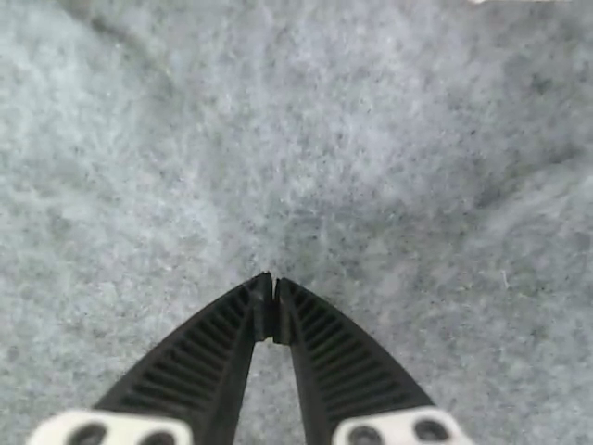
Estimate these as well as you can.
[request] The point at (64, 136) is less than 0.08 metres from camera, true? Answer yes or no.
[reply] no
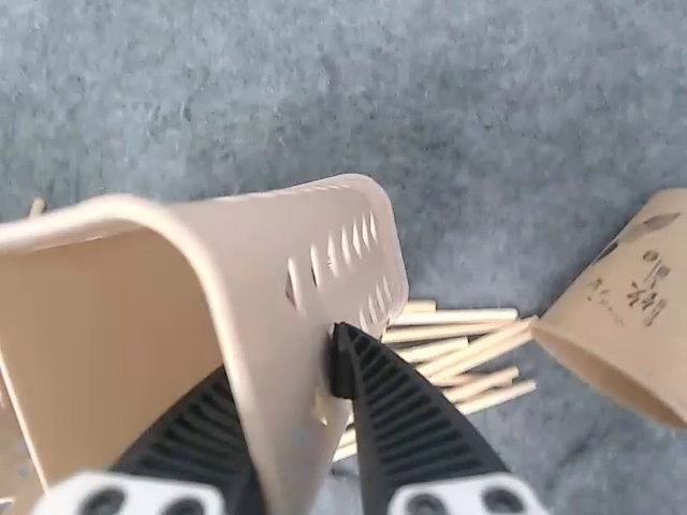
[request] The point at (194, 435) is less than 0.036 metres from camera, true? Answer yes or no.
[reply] no
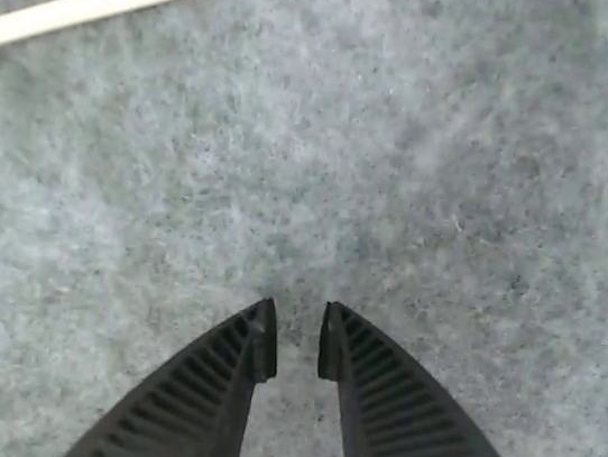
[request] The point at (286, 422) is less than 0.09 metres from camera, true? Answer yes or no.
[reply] no
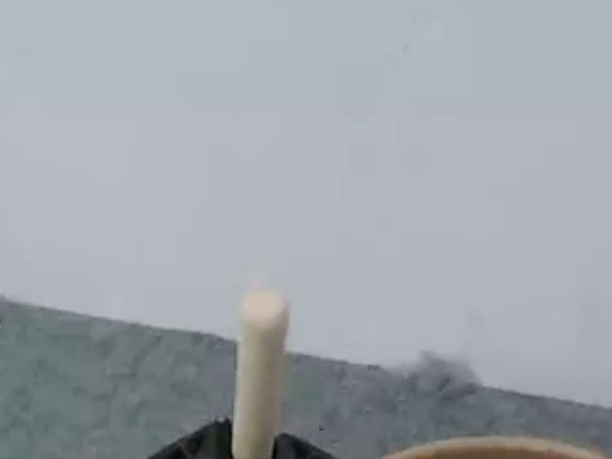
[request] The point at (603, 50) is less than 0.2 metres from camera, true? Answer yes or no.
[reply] no
